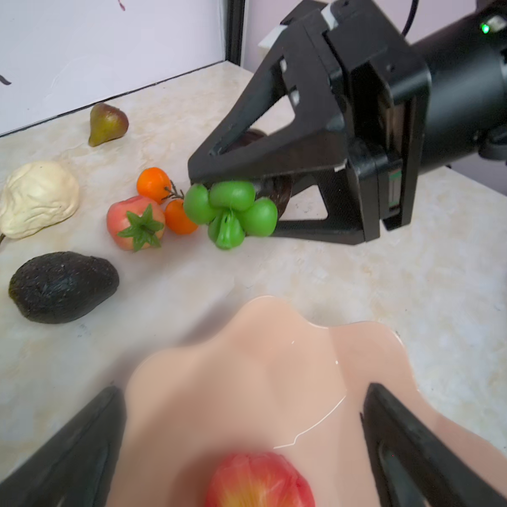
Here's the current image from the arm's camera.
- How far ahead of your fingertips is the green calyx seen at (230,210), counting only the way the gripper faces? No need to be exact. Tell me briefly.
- 0.08 meters ahead.
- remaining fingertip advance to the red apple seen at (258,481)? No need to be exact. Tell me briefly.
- 0.02 meters from the fingertips.
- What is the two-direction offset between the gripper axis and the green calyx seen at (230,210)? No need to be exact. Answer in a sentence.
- I'd say 0.00 meters left and 0.04 meters up.
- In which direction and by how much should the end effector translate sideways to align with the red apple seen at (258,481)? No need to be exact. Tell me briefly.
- Estimate: 0.01 meters right.
